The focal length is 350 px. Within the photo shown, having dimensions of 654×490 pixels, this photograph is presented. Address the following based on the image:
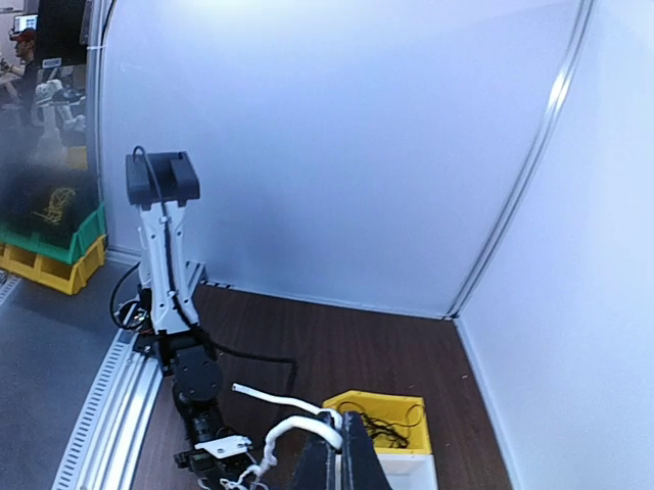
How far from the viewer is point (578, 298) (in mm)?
543

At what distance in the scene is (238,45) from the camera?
0.582 meters

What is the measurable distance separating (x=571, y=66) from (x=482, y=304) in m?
0.647

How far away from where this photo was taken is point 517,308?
2.379ft

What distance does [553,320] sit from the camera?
60.1 cm

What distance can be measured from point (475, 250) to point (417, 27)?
0.581m

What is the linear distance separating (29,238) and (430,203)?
95.6 cm

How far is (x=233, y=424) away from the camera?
543mm

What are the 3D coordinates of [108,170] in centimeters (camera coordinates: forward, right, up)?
(70.1, -53.4, 17.2)

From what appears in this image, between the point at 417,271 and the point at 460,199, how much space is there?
0.227 m

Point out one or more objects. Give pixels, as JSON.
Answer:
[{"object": "white cable", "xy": [292, 424]}]

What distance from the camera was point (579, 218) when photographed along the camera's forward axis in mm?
572

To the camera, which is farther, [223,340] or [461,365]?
[461,365]

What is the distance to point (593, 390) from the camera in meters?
0.451

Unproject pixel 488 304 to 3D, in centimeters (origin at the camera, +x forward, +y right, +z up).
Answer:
(84.0, 41.2, -16.3)

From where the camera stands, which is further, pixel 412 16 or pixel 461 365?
pixel 461 365

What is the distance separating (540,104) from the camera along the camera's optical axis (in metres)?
0.658

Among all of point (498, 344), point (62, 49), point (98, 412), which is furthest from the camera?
point (498, 344)
